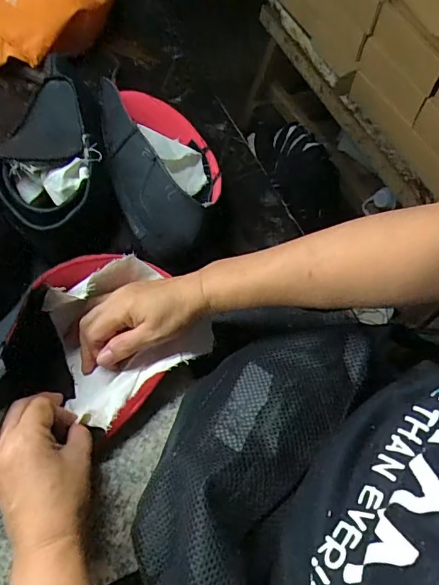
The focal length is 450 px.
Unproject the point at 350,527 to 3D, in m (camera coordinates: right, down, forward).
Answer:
(0.073, 0.131, 0.252)

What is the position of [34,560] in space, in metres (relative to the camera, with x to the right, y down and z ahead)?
(-0.120, 0.173, 0.292)

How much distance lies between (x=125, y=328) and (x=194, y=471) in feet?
0.448

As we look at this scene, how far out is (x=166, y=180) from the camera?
45.1 cm

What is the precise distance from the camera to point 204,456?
0.352 metres

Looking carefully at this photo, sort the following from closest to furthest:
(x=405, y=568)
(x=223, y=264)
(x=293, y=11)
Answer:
(x=405, y=568)
(x=223, y=264)
(x=293, y=11)

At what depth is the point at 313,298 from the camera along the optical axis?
14.58 inches

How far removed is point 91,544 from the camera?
370 mm

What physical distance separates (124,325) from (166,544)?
17.7 centimetres

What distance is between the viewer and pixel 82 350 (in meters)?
0.432

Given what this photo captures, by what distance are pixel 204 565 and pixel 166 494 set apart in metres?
0.056

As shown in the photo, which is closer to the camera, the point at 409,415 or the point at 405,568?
the point at 405,568

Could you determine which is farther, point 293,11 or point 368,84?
point 293,11

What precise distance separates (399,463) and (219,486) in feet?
0.449

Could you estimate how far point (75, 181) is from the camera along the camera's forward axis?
19.33 inches

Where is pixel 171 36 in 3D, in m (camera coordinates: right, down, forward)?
(-0.179, -0.964, 1.701)

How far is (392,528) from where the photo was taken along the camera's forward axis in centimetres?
20.7

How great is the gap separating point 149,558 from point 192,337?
7.52 inches

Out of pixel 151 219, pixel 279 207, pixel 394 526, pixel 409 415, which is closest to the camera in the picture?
pixel 394 526

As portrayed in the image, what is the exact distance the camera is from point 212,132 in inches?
25.01

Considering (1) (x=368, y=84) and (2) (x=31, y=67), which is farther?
(1) (x=368, y=84)

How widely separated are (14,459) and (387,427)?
0.259m

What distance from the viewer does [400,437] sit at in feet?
0.885
